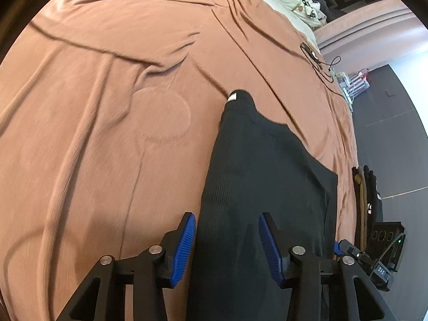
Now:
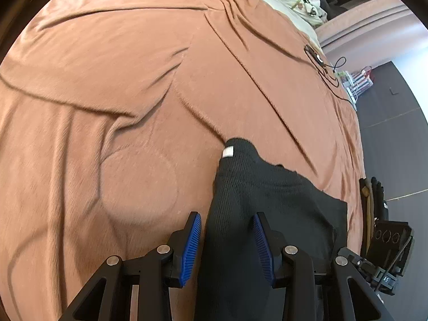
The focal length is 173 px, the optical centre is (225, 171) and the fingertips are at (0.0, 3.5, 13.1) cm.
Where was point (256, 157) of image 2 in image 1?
[253, 106]
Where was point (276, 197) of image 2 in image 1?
[270, 138]
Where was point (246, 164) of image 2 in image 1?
[246, 107]
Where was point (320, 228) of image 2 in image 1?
[312, 188]
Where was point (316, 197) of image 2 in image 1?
[308, 157]
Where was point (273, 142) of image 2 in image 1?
[267, 108]
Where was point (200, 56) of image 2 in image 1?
[209, 39]
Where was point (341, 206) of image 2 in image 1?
[332, 176]
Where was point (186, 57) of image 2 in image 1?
[198, 39]
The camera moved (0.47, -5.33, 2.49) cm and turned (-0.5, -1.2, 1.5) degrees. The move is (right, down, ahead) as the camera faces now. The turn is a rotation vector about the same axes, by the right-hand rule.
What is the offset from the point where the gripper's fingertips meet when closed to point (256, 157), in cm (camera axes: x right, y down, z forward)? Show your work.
Same point in image 1: (253, 106)
Lens distortion: small
Without the rotation = (253, 106) rotated by (0.5, 1.2, -1.5) degrees = (255, 103)
Shift in y = 103 − 157 = -54 px
Pixels from centre = 103 − 171 = -68 px
Depth = (focal length × move down − pixels from centre × move ahead) ÷ shift = (173 × (-5.33) − (-68) × 2.49) ÷ (-54) = (-922.09 − (-169.32)) ÷ (-54) = -752.77 ÷ (-54) = 13.9 cm
Right of the camera = (x − centre x) × depth ÷ focal length = (256 − 225) × 13.9 ÷ 173 = 2.5 cm
Down from the camera = (y − centre y) × depth ÷ focal length = (157 − 171) × 13.9 ÷ 173 = -1.1 cm
Offset = (right, down, depth) − fingertips = (2.5, -1.1, 13.9) − (0.0, 3.5, 13.1) = (2.5, -4.6, 0.8) cm
Between the fingers? no
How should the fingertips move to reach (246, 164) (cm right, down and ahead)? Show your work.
Same point in image 1: (246, 107)
Lens distortion: small
Without the rotation = (246, 107) rotated by (0.5, 1.2, -1.5) degrees = (248, 105)
Shift in y = 105 − 164 = -59 px
Pixels from centre = 105 − 171 = -66 px
Depth = (focal length × move down − pixels from centre × move ahead) ÷ shift = (173 × (-5.33) − (-66) × 2.49) ÷ (-59) = (-922.09 − (-164.34)) ÷ (-59) = -757.75 ÷ (-59) = 12.8 cm
Right of the camera = (x − centre x) × depth ÷ focal length = (246 − 225) × 12.8 ÷ 173 = 1.6 cm
Down from the camera = (y − centre y) × depth ÷ focal length = (164 − 171) × 12.8 ÷ 173 = -0.5 cm
Offset = (right, down, depth) − fingertips = (1.6, -0.5, 12.8) − (0.0, 3.5, 13.1) = (1.6, -4.0, -0.3) cm
Between the fingers? no
